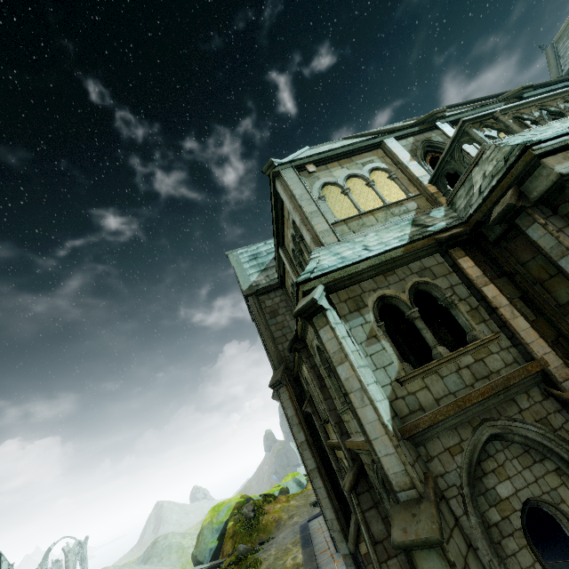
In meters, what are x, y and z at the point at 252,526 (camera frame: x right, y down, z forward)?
(-2.77, 20.66, 24.27)

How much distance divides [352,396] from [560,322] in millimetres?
5038

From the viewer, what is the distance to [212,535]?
26.4m

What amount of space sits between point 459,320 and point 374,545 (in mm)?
5935

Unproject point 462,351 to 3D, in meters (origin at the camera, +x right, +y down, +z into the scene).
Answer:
(3.83, 1.44, 6.11)

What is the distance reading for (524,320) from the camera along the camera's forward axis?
6.31 meters

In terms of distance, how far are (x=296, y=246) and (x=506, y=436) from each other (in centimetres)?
909

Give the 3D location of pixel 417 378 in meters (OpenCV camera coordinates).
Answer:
(2.75, 1.94, 5.89)

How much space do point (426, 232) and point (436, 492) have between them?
5.74 meters

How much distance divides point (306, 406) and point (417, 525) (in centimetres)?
894

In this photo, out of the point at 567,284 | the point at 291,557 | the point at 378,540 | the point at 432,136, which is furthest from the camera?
the point at 291,557

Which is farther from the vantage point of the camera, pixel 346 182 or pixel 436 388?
pixel 346 182

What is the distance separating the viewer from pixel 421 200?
988 cm

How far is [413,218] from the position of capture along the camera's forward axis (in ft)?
29.5

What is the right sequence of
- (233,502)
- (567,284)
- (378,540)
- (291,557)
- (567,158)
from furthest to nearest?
(233,502), (291,557), (378,540), (567,284), (567,158)

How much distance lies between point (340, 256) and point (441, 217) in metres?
3.49

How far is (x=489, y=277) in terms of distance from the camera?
22.4 feet

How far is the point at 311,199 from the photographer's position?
32.0 ft

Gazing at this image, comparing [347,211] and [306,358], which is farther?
[347,211]

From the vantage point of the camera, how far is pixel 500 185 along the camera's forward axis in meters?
6.42

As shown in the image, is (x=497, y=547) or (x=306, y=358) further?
(x=306, y=358)

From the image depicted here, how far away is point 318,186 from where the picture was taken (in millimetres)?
10281

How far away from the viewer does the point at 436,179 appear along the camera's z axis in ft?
31.9
